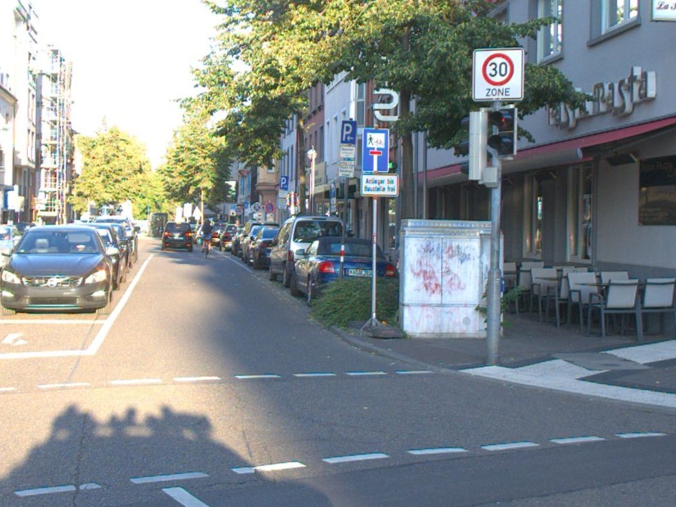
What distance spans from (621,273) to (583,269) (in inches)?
66.5

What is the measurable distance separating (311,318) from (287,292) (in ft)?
19.1

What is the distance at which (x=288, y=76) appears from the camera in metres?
17.9

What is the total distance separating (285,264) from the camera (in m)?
27.4

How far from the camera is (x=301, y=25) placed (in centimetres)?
1807

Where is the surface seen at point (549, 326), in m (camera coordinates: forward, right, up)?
(16.31, 3.22, -1.07)

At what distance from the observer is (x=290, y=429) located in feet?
25.8

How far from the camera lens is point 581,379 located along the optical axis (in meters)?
11.3

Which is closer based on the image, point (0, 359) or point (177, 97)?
point (0, 359)

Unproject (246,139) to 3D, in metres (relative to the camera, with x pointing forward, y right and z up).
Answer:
(32.56, -2.85, 3.41)

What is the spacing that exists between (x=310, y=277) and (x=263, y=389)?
11883 mm

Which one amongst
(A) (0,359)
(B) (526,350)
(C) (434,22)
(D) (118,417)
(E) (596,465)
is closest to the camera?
(E) (596,465)

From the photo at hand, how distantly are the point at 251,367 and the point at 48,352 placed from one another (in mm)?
2440

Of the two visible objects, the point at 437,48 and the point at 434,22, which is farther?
the point at 434,22

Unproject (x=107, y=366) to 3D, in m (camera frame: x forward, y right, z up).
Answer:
(10.75, -2.40, -1.13)

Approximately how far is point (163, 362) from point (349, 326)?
5.06 meters

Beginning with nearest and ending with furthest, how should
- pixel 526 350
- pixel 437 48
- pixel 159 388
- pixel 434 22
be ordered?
pixel 159 388, pixel 526 350, pixel 437 48, pixel 434 22

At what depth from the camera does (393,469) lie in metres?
6.74

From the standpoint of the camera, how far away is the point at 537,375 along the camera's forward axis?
38.2 ft

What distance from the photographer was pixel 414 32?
1811 centimetres

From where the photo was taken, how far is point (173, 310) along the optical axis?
59.0 feet

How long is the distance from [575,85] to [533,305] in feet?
13.0

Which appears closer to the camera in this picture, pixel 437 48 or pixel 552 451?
pixel 552 451
